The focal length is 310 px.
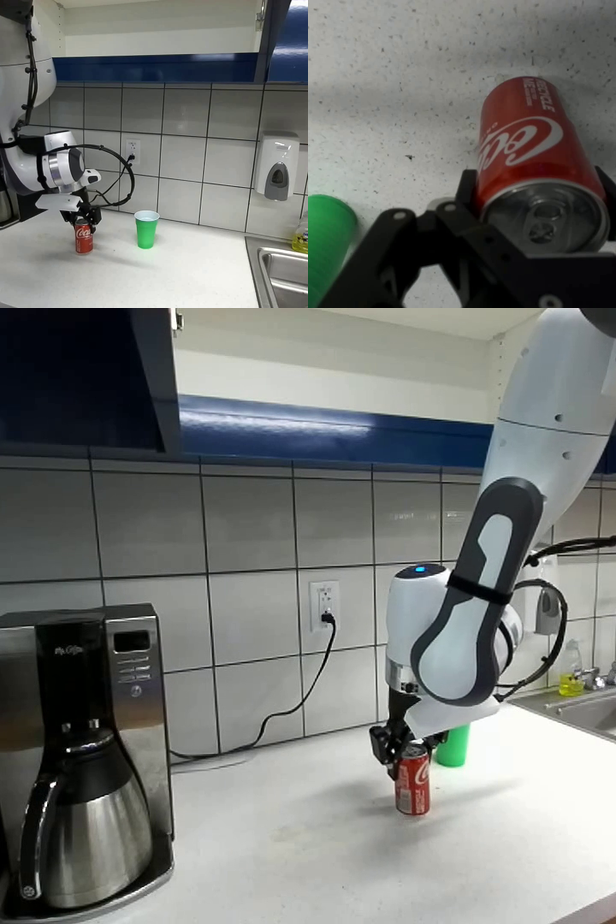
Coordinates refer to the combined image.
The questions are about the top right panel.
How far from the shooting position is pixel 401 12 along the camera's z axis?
19.3 centimetres

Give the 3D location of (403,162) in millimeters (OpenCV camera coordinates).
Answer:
(-48, 7, 261)

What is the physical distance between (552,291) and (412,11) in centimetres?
17.6

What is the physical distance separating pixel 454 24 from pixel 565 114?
0.289ft

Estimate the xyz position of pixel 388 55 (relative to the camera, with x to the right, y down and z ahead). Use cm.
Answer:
(-4.9, -6.5, 21.0)

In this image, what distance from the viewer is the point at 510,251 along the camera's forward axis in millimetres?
89

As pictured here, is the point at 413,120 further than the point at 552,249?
Yes

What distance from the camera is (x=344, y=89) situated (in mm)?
229

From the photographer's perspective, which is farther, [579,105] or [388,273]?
[579,105]

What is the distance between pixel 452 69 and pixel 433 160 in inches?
3.13

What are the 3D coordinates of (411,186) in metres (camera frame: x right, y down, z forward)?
(-0.044, 0.029, 0.276)

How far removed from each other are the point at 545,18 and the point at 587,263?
14.5 centimetres

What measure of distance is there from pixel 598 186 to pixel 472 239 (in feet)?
0.195

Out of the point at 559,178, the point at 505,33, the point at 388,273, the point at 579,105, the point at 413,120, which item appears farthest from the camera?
the point at 413,120

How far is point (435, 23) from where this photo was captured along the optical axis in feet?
0.634

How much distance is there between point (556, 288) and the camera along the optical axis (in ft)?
0.238

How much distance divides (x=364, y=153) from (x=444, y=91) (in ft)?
0.298

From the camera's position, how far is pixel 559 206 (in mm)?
123

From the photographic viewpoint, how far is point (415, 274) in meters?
0.122

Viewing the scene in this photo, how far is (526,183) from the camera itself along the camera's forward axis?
11.7cm

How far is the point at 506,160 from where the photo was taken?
129 mm

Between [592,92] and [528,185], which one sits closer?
[528,185]

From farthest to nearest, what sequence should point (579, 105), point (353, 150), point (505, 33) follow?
point (353, 150)
point (579, 105)
point (505, 33)
